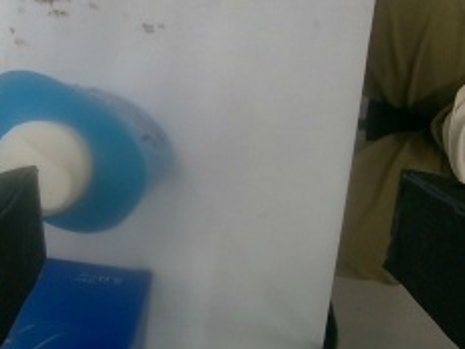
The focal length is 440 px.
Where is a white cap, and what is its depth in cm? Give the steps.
Pixel: (41, 144)
Edges: (9, 132), (83, 191)
Size in pixels = sqrt((83 - 9)^2 + (191 - 132)^2) = 95 px
True size: about 3.3 cm
Depth = focal length * true size / size in pixels = 440 * 3.3 / 95 = 15.3 cm
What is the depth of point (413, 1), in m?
0.429
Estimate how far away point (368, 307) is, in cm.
92.4
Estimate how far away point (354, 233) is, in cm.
45.1
